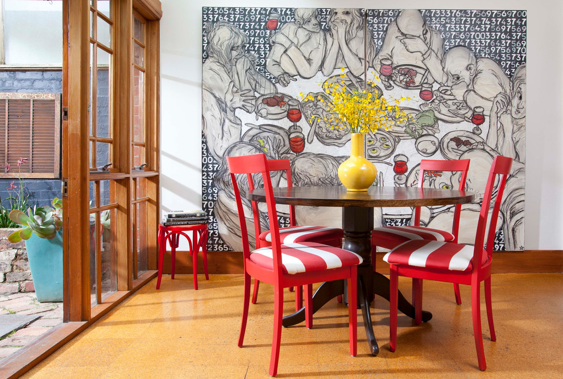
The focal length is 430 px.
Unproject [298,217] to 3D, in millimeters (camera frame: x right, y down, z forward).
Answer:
(159, 259, 3916)

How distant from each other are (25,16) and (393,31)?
294 cm

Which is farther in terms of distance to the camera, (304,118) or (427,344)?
(304,118)

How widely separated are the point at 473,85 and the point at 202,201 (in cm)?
266

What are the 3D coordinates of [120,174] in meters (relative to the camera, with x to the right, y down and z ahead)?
(-1.15, -0.10, 3.04)

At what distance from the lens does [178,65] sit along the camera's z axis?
3850 millimetres

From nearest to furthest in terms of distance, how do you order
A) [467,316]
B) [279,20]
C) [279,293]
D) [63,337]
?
[279,293] → [63,337] → [467,316] → [279,20]

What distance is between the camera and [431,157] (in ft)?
12.6

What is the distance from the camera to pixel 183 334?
96.8 inches

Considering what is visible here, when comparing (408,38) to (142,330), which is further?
(408,38)

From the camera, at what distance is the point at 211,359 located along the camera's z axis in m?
2.13

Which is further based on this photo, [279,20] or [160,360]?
[279,20]

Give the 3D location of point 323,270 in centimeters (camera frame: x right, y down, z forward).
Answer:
(20, 38, 203)

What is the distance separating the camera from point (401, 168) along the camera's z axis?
12.6 feet

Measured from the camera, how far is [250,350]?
2.24 metres

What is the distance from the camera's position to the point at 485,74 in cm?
382

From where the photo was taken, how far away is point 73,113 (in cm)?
247

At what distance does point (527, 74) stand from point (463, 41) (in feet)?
2.14

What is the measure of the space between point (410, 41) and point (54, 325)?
356 centimetres

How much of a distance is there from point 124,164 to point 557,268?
3849 mm

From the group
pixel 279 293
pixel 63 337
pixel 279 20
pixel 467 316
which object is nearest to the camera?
pixel 279 293

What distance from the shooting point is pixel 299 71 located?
3.81 meters

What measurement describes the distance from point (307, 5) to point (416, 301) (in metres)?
2.72
